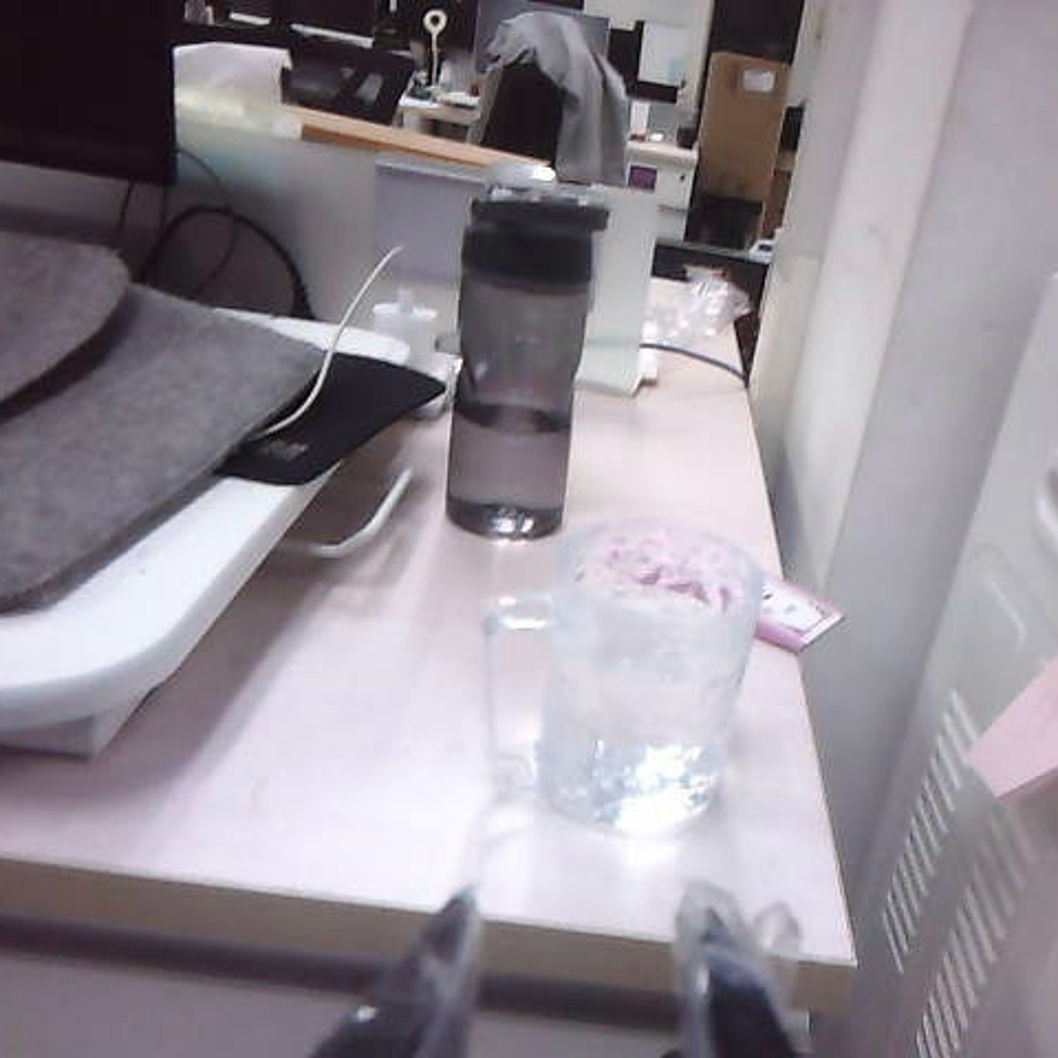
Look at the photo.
The span of the dark bottle seen at (x=519, y=364) along its longest direction is 19.4 centimeters.
The width across the dark bottle seen at (x=519, y=364) works out to 6.6 centimeters.
In the real scene, the dark bottle seen at (x=519, y=364) and the bench seen at (x=351, y=761) are separated by 24.0 centimeters, point to point.
